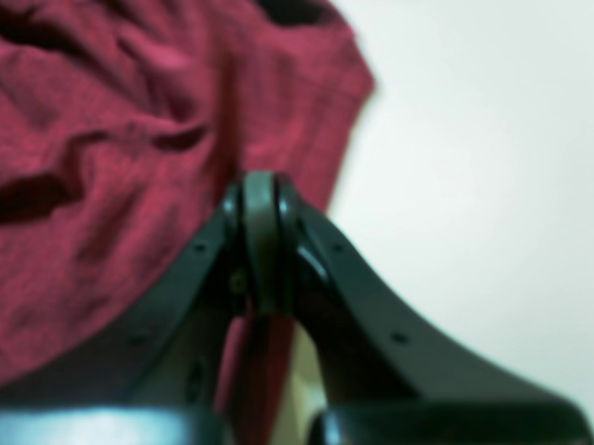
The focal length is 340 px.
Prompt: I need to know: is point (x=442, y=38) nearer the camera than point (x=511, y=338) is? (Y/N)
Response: N

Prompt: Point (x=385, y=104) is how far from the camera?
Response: 13.9 centimeters

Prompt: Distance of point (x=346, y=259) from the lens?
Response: 7.9 centimeters

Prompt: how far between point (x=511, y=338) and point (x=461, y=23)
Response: 13.3 centimeters

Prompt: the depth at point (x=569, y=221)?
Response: 12.8 centimeters

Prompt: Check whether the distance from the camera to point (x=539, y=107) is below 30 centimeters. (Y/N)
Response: Y

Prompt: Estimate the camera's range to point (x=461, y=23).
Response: 15.5 centimeters

